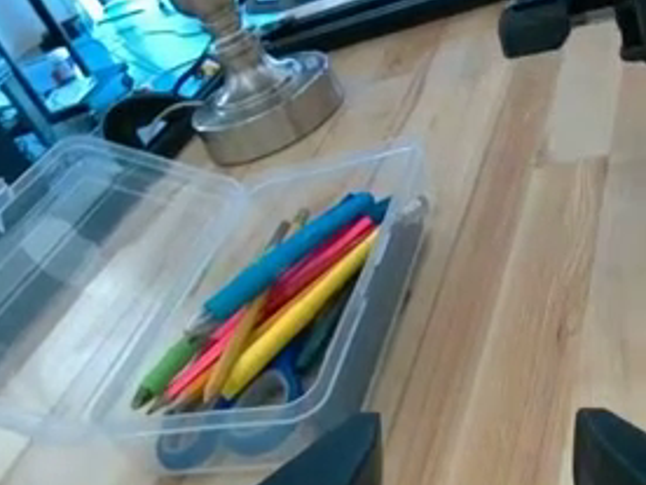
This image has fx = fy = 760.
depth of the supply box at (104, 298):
529 millimeters
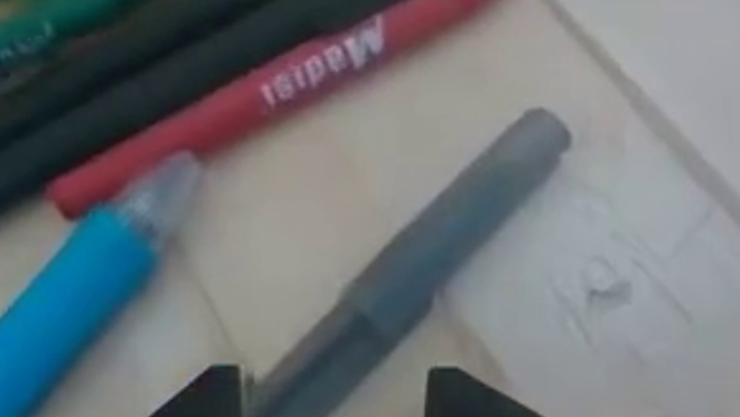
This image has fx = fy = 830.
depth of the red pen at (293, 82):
137 millimeters
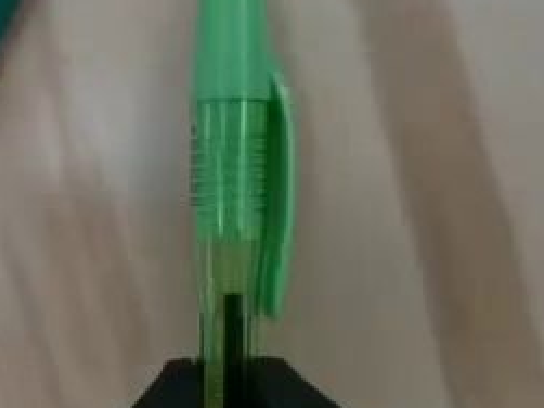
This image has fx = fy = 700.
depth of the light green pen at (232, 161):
98 millimeters
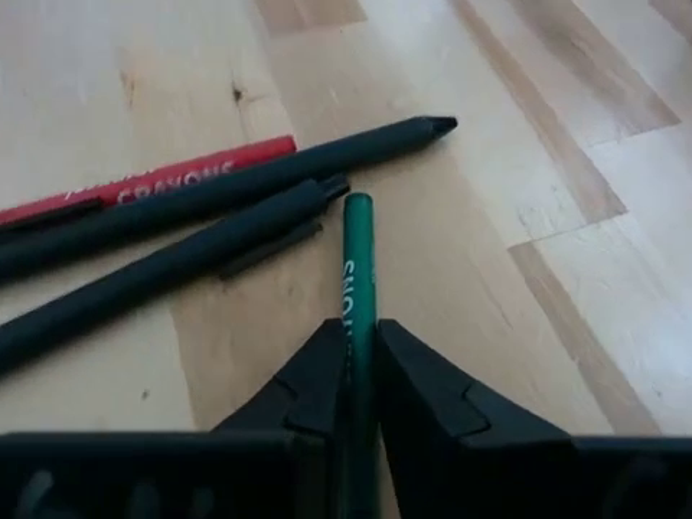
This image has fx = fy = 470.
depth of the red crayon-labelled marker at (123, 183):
91 millimeters
